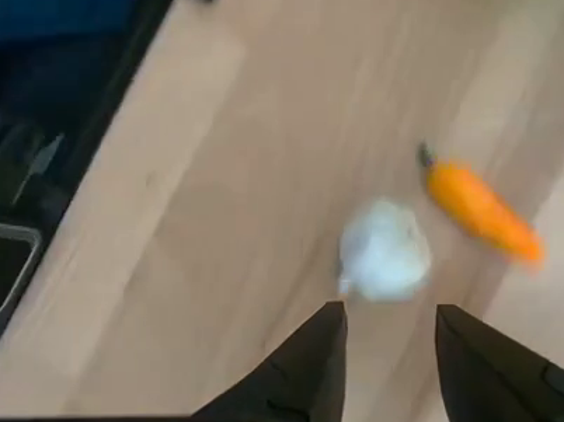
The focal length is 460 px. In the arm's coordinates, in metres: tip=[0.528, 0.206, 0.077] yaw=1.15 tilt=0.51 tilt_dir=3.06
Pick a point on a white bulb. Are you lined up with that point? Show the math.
White bulb: pixel (385, 253)
Going straight down, the gripper lands at: (411, 312)
Error right in the picture: about -0.009 m
Error up in the picture: about 0.022 m
Picture right, in the arm's axes = (cos(yaw), sin(yaw)) = (cos(1.15), sin(1.15)) = (0.408, 0.913)
Picture up, in the arm's axes = (-sin(yaw), cos(yaw)) = (-0.913, 0.408)
Move = error right * picture right + error up * picture up = -0.009 * (0.408, 0.913) + 0.022 * (-0.913, 0.408) = (-0.024, 0.001) m
Target = tip + move = (0.528, 0.206) + (-0.024, 0.001) = (0.504, 0.207) m
Distance to move = sqrt((-0.024)^2 + 0.001^2) = 0.024 m
Lined up (within 0.02 m)? 0.024 >= 0.02, so no
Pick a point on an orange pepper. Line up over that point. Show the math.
Orange pepper: pixel (484, 213)
Going straight down, the gripper lands at: (411, 312)
Error right in the picture: about 0.028 m
Error up in the picture: about 0.036 m
Picture right, in the arm's axes = (cos(yaw), sin(yaw)) = (cos(1.15), sin(1.15)) = (0.408, 0.913)
Picture up, in the arm's axes = (-sin(yaw), cos(yaw)) = (-0.913, 0.408)
Move = error right * picture right + error up * picture up = 0.028 * (0.408, 0.913) + 0.036 * (-0.913, 0.408) = (-0.021, 0.040) m
Target = tip + move = (0.528, 0.206) + (-0.021, 0.040) = (0.507, 0.246) m
Distance to move = sqrt((-0.021)^2 + 0.040^2) = 0.045 m
Lined up before moving (within 0.02 m)? 0.045 >= 0.02, so no
